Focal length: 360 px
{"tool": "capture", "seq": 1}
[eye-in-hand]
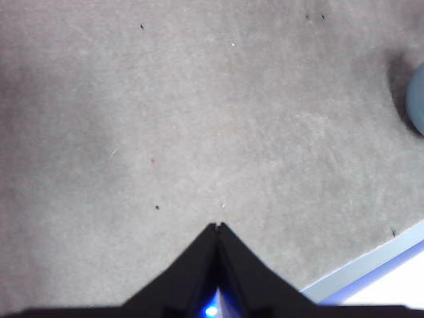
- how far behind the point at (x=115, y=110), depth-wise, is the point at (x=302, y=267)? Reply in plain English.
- Approximately 5.4 centimetres.
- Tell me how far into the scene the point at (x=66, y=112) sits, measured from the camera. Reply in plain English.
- Somewhere near 26.3 centimetres.
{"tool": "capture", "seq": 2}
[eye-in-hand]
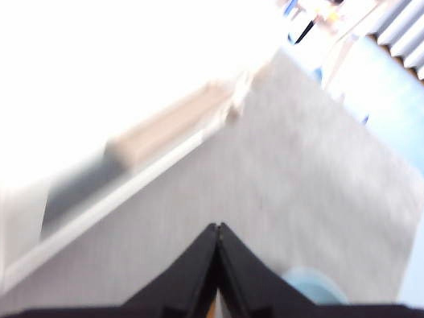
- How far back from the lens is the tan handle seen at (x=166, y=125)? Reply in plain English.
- 30.0 centimetres from the camera.
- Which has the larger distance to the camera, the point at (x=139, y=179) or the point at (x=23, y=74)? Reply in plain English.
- It would be the point at (x=139, y=179).
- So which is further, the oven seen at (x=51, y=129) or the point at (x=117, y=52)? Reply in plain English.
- The point at (x=117, y=52) sits farther back.
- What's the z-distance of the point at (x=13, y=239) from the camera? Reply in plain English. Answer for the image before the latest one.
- The point at (x=13, y=239) sits about 23.3 centimetres away.
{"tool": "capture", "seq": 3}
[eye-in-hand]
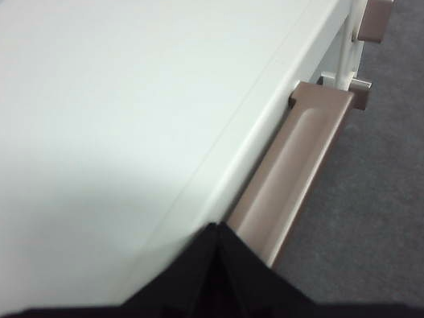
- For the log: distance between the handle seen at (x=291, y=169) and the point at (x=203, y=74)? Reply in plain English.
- approx 6.2 centimetres
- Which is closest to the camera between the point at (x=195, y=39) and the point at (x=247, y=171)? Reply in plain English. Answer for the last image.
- Closer: the point at (x=247, y=171)
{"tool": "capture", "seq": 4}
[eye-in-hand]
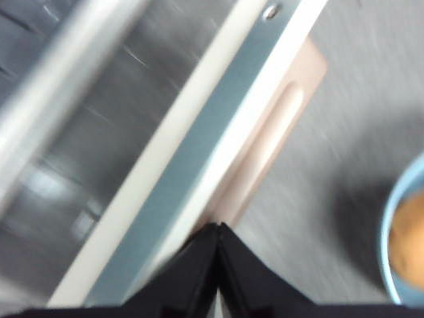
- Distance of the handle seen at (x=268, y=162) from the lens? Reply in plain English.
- Maybe 14.2 centimetres.
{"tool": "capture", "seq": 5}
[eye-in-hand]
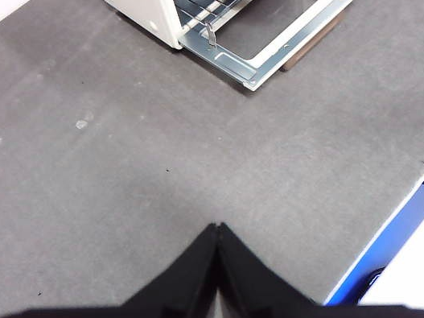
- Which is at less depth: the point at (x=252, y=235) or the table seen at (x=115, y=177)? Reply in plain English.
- The point at (x=252, y=235), by the look of it.
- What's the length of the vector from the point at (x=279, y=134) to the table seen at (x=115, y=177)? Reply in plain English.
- That's roughly 23.8 centimetres.
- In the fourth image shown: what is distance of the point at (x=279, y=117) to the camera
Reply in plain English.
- Close to 14.0 centimetres.
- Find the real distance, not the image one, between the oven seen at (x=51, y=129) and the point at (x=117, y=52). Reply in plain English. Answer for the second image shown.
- Looks like 9.6 centimetres.
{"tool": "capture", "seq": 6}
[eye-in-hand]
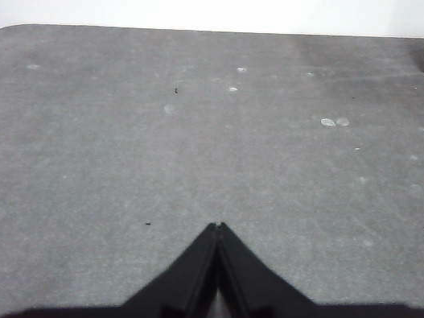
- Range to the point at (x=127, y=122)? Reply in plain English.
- The depth is 41.1 centimetres.
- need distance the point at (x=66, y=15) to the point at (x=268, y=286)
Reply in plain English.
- Estimated: 73.2 centimetres.
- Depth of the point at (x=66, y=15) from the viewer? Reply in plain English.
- Looks like 69.1 centimetres.
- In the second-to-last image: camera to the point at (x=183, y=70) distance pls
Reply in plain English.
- The camera is 59.2 centimetres from the point at (x=183, y=70).
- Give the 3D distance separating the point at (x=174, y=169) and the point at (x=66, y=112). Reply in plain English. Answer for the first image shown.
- Around 9.0 centimetres, point to point.
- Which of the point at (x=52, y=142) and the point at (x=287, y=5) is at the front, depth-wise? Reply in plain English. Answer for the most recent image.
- The point at (x=52, y=142), it seems.
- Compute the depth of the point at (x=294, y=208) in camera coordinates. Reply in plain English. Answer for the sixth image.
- The depth is 30.4 centimetres.
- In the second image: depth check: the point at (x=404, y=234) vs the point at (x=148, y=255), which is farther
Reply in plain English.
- The point at (x=404, y=234) lies farther out.
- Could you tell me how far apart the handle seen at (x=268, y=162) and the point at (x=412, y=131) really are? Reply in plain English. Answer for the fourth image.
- Close to 16.1 centimetres.
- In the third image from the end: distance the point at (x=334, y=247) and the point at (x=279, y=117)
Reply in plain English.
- My estimate is 13.8 centimetres.
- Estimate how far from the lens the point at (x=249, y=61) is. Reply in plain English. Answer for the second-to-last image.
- Looks like 51.9 centimetres.
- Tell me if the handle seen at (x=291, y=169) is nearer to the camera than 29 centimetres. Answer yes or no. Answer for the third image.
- Yes
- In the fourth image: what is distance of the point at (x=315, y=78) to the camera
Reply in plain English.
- It's roughly 14.5 centimetres from the lens.
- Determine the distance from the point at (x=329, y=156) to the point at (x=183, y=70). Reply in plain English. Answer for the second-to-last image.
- approx 27.0 centimetres
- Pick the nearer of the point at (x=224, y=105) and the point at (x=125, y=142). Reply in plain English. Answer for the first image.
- Should be the point at (x=125, y=142).
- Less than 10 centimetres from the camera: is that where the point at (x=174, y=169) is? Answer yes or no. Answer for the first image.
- No
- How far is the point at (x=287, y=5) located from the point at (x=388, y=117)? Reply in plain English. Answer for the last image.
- About 35.1 centimetres.
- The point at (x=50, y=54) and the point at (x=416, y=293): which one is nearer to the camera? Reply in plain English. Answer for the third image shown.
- It looks like the point at (x=50, y=54) is nearer.
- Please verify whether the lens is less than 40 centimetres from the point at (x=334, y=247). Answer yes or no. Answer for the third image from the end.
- Yes
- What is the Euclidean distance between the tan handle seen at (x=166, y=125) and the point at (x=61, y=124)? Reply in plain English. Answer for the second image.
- I get 8.4 centimetres.
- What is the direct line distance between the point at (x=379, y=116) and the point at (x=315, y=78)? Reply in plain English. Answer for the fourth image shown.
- They're about 13.5 centimetres apart.
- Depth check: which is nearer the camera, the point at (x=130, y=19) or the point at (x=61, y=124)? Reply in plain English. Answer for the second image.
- I'd say the point at (x=61, y=124).
